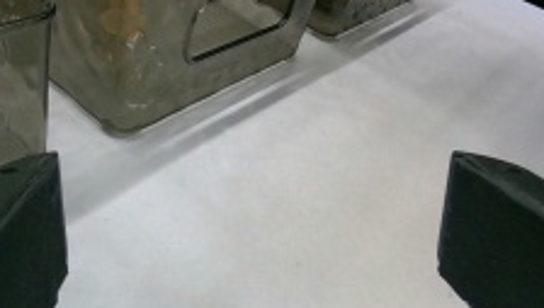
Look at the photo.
<question>Calculate the distance from the point at (295,175) to the point at (452,134).
[A] 17.1 cm [B] 11.8 cm [C] 24.7 cm [D] 35.8 cm</question>
<answer>B</answer>
<question>Calculate the distance from the point at (100,32) to the point at (241,275).
[A] 6.6 cm [B] 11.3 cm</question>
<answer>B</answer>
<question>Calculate the distance from the point at (331,47) to the point at (20,37).
[A] 110.5 cm [B] 51.8 cm [C] 11.4 cm [D] 24.3 cm</question>
<answer>D</answer>
<question>Is distance camera to the point at (100,32) smaller than 50 cm?
[A] No [B] Yes</question>
<answer>B</answer>
<question>I'd like the distance from the camera to the point at (23,219).
[A] 4.6 cm [B] 7.8 cm [C] 13.0 cm [D] 21.9 cm</question>
<answer>B</answer>
<question>Please verify whether the lens is less than 30 cm from the point at (20,37).
[A] No [B] Yes</question>
<answer>B</answer>
<question>For the point at (331,47) and the point at (241,275), whose distance to the camera is larger?
[A] the point at (241,275) [B] the point at (331,47)</question>
<answer>B</answer>
<question>ok so the point at (295,175) and the point at (452,134), which one is further away from the camera in this shot
[A] the point at (452,134) [B] the point at (295,175)</question>
<answer>A</answer>
